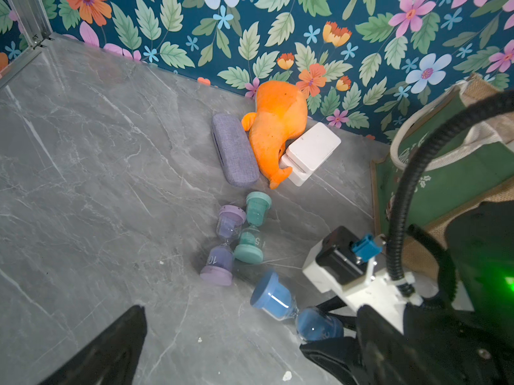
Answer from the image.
Depth-wise, along the approach, the teal hourglass at (253,230) lies in front of the fingers by 209 mm.
The approach-axis offset between the TCP and the purple hourglass at (224,247) is 176 mm.
Compared with the fingertips, the purple hourglass at (224,247) sits off to the side by 43 mm left.
